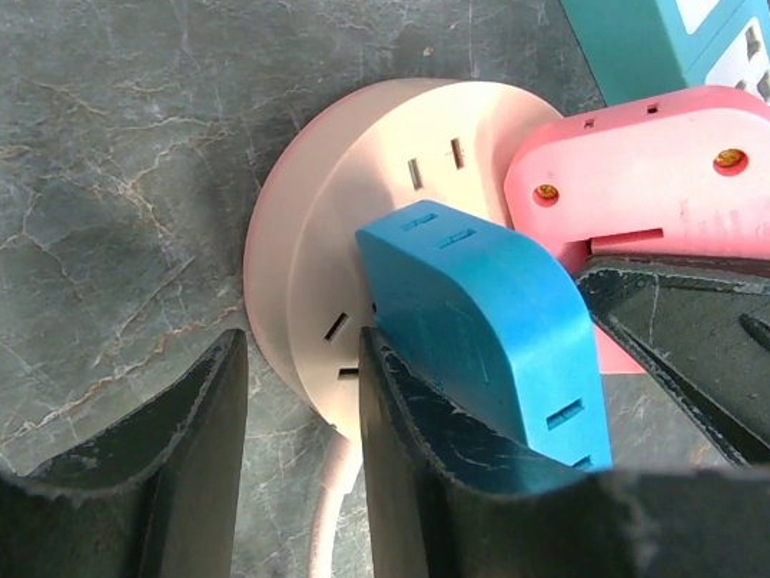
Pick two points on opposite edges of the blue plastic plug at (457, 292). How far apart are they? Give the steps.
Physical span ~ 5.4 cm
Endpoints: (371, 223), (604, 410)
Span in the image = sqrt((604 - 371)**2 + (410 - 223)**2) = 299 px
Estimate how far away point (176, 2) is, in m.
0.14
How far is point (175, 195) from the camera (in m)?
0.15
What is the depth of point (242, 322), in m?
0.17
